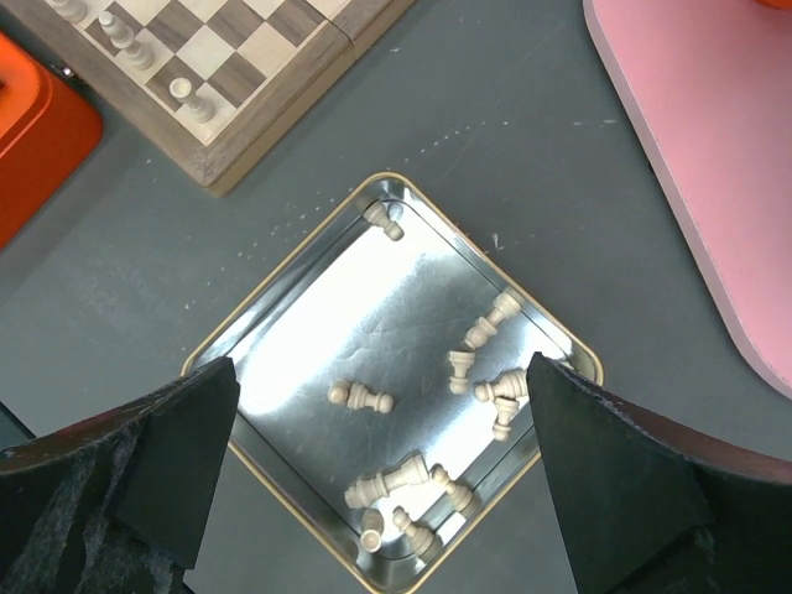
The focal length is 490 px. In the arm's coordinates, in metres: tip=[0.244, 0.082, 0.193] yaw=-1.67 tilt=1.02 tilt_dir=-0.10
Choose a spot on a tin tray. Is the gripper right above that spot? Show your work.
Tin tray: pixel (366, 308)
Going straight down, the gripper lands at: (388, 370)
Offset right in the image ≈ -0.014 m
Offset up in the image ≈ 0.042 m
Image right, in the arm's axes = (cos(yaw), sin(yaw)) = (cos(-1.67), sin(-1.67)) = (-0.099, -0.995)
Image up, in the arm's axes = (-sin(yaw), cos(yaw)) = (0.995, -0.099)
Move = offset right × image right + offset up × image up = -0.014 × (-0.099, -0.995) + 0.042 × (0.995, -0.099) = (0.043, 0.010) m
Target = tip + move = (0.244, 0.082) + (0.043, 0.010) = (0.287, 0.092) m
Length of the move = √(0.043² + 0.010²) = 0.044 m
Lined up (within 0.02 m)? 0.044 ≥ 0.02, so no
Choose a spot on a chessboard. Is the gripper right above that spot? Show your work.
Chessboard: pixel (260, 61)
Going straight down, the gripper lands at: (388, 370)
Offset right in the image ≈ -0.088 m
Offset up in the image ≈ 0.209 m
Image right, in the arm's axes = (cos(yaw), sin(yaw)) = (cos(-1.67), sin(-1.67)) = (-0.099, -0.995)
Image up, in the arm's axes = (-sin(yaw), cos(yaw)) = (0.995, -0.099)
Move = offset right × image right + offset up × image up = -0.088 × (-0.099, -0.995) + 0.209 × (0.995, -0.099) = (0.217, 0.067) m
Target = tip + move = (0.244, 0.082) + (0.217, 0.067) = (0.461, 0.149) m
Length of the move = √(0.217² + 0.067²) = 0.227 m
Lined up (within 0.02 m)? 0.227 ≥ 0.02, so no
